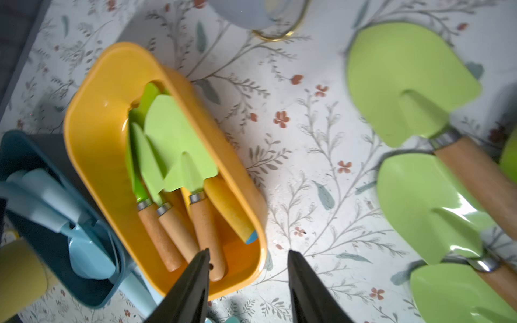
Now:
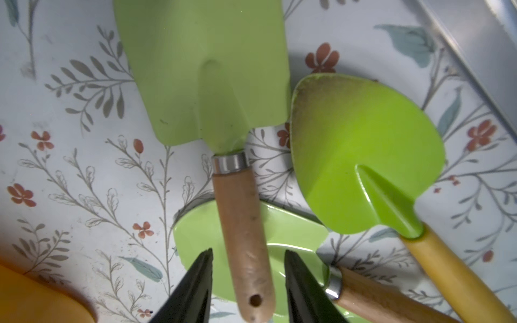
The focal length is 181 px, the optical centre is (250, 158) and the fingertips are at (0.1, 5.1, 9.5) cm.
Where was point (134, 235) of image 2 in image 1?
[334, 169]
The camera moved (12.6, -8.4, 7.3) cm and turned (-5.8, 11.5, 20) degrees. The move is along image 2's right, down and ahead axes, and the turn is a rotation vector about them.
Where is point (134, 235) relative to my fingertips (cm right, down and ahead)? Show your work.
Same point in image 1: (334, 169)
Lens distortion: small
Without the rotation = (334, 169) rotated by (5.8, -11.5, -20) degrees = (290, 129)
Parallax in x = 290 - 134 = 156 px
Pixels from centre = 290 - 250 = 40 px
Depth = (focal length * move right - pixels from centre * move ahead) / parallax = (181 * 12.6 - 40 * 7.3) / 156 = (2280.6 - 292) / 156 = 1988.6 / 156 = 12.7 cm
Right of the camera ≈ -8.1 cm
Down from the camera ≈ 5.1 cm
Offset = (right, down, depth) - fingertips = (-8.1, 5.1, 12.7) - (0.1, 5.1, 9.5) = (-8.2, 0.0, 3.2) cm
Between the fingers? no
